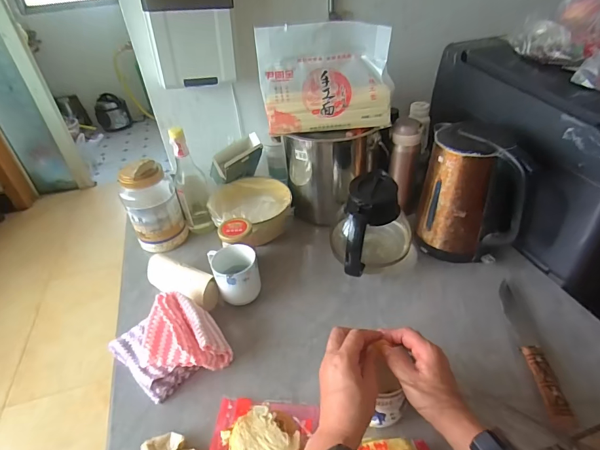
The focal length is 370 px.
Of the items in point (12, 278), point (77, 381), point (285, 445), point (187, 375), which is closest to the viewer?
point (285, 445)

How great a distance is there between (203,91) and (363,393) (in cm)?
74.5

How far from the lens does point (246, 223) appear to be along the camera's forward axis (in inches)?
27.95

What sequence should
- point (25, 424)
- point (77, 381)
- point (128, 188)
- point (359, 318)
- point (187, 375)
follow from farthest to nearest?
point (77, 381) > point (25, 424) > point (128, 188) > point (359, 318) > point (187, 375)

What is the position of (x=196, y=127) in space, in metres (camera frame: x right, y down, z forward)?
(-0.255, -0.242, 0.925)

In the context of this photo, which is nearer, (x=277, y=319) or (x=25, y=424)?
(x=277, y=319)

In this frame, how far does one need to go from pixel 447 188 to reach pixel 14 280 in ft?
5.752

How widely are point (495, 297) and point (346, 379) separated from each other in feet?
1.241

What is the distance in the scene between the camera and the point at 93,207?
1.875 m

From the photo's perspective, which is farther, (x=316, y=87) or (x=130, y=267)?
(x=130, y=267)

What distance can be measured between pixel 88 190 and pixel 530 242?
2.062 m

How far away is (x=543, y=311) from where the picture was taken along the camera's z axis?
627 millimetres

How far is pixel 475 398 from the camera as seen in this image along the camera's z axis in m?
0.552

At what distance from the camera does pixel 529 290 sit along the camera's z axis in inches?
25.99

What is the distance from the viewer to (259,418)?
0.493m

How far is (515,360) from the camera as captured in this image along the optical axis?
566 millimetres

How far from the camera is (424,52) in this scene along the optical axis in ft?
3.263

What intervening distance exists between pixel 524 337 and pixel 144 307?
2.137 feet

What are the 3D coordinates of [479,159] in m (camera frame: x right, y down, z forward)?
(0.289, -0.106, 0.605)

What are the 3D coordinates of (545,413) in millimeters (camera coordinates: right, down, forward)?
(324, 249, 493)

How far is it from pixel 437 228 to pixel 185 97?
63.2 cm

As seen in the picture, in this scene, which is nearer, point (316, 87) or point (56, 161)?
point (316, 87)

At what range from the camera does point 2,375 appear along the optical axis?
4.051ft
